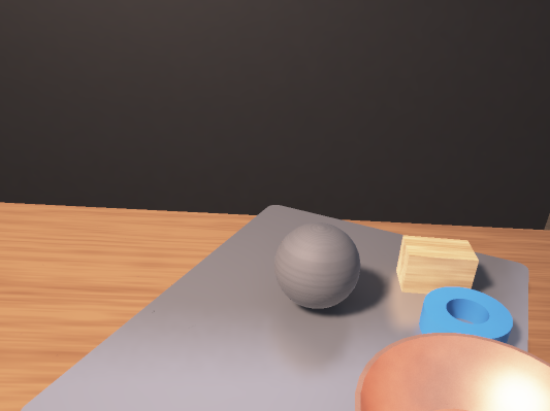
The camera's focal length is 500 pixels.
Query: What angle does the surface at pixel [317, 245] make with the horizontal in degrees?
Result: 34 deg
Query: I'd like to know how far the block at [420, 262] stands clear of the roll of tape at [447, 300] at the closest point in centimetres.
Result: 1.5 cm
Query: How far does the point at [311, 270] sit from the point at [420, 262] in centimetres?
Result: 10.6 cm
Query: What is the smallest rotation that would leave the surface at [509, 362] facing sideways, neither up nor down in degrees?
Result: 28 deg
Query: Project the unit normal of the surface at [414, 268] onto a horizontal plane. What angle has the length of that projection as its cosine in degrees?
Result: 0 deg
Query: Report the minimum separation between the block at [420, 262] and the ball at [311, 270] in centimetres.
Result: 4.5 cm
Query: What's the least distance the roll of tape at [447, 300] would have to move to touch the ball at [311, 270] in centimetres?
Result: 5.3 cm
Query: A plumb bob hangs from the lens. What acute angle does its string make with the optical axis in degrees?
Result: 66 deg
